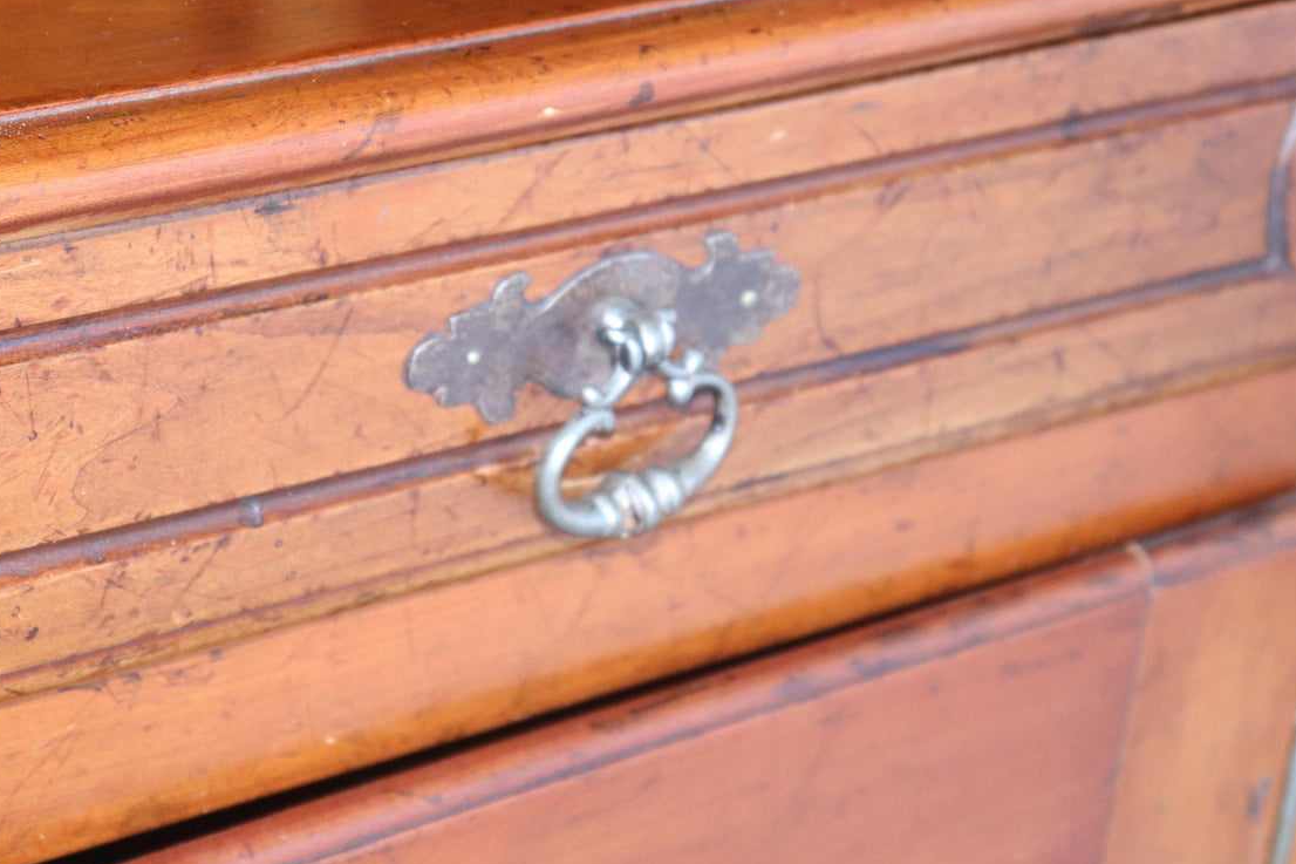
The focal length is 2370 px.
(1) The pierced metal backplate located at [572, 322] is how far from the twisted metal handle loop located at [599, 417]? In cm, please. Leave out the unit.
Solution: 2.1
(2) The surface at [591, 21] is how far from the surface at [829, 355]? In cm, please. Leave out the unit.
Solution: 10.8
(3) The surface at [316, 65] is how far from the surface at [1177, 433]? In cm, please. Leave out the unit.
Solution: 26.3
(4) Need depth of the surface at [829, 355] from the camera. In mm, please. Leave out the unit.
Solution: 547
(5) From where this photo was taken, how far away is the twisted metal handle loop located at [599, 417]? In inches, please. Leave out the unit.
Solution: 20.2
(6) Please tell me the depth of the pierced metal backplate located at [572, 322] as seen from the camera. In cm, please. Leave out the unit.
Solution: 51.1
